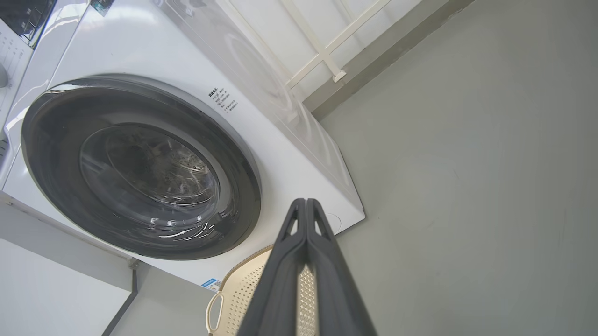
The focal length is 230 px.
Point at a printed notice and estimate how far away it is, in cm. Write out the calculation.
Pixel: (227, 103)
Opposite edges: (213, 89), (233, 108)
Span in the image = √((233 − 213)² + (108 − 89)²) = 28 px
True span ≈ 4.6 cm
Distance from the camera = focal length × true span ÷ span in the image = 230 × 4.6 ÷ 28 = 37.8 cm
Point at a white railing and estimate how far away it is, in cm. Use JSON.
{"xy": [324, 50], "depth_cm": 112.8}
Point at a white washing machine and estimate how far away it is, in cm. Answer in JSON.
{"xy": [165, 145], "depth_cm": 50.2}
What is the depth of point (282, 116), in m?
0.514
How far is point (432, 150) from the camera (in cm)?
62.2
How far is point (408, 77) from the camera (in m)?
0.948
